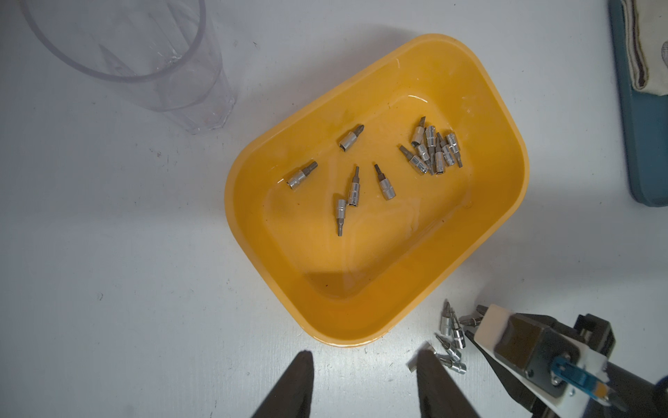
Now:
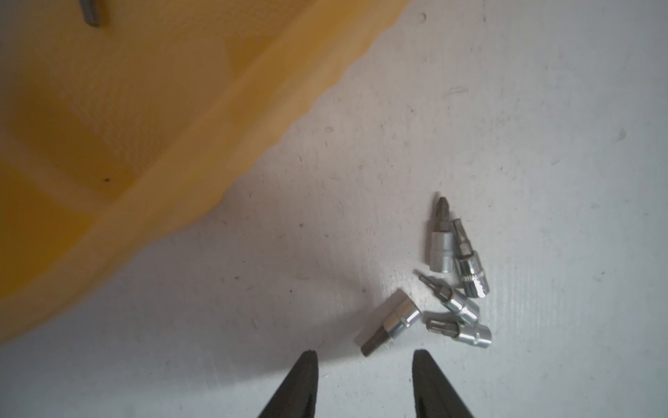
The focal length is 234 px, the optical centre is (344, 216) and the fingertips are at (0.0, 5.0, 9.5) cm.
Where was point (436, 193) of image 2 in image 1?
[445, 299]
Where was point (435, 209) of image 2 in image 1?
[444, 307]
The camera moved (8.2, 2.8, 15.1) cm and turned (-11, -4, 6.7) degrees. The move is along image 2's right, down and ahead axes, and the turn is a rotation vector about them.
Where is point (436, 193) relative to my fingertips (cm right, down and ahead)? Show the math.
In image 1: (445, 299)
Lens distortion: small, but non-square pixels can throw off triangulation
Estimated depth ≈ 11.4 cm
Right of the camera = (x − centre x) × depth / focal length = (436 − 344) × 11.4 / 234 = 4.5 cm
Down from the camera = (y − centre y) × depth / focal length = (193 − 216) × 11.4 / 234 = -1.1 cm
From the fingertips = (right, down, depth) − fingertips = (4.5, -1.1, 11.4) − (0.0, 5.0, 9.5) = (4.5, -6.1, 1.9) cm
Between the fingers? no
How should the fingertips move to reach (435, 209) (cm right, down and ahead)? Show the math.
In image 1: (444, 307)
Lens distortion: small, but non-square pixels can throw off triangulation
Estimated depth ≈ 11.5 cm
Right of the camera = (x − centre x) × depth / focal length = (435 − 344) × 11.5 / 234 = 4.5 cm
Down from the camera = (y − centre y) × depth / focal length = (209 − 216) × 11.5 / 234 = -0.3 cm
From the fingertips = (right, down, depth) − fingertips = (4.5, -0.3, 11.5) − (0.0, 5.0, 9.5) = (4.5, -5.3, 2.0) cm
Between the fingers? no
